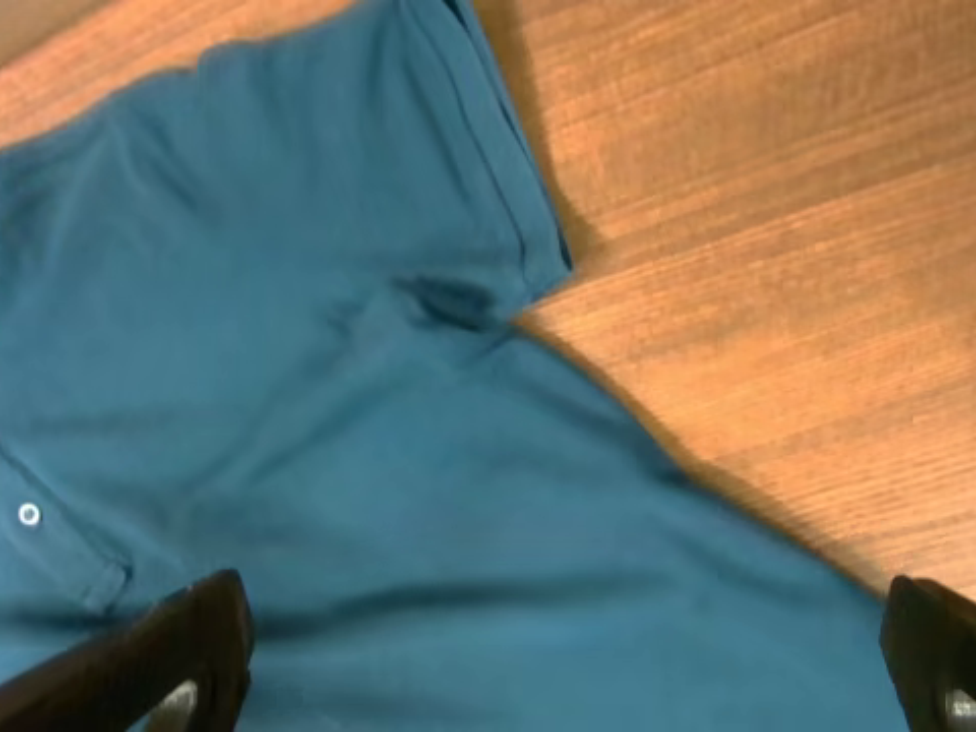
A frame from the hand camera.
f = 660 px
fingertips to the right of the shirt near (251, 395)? Yes
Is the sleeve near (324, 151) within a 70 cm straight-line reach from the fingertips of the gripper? Yes
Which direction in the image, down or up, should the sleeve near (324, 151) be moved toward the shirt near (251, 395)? Down
